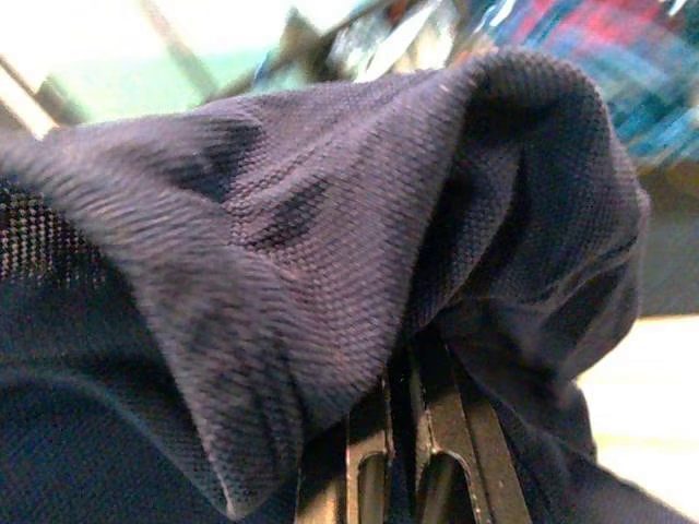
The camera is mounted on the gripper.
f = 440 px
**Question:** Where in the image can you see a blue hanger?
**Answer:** not in the image

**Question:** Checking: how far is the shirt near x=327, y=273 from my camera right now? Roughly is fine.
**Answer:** 6 centimeters

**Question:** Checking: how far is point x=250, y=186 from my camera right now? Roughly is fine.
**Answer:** 7 centimeters

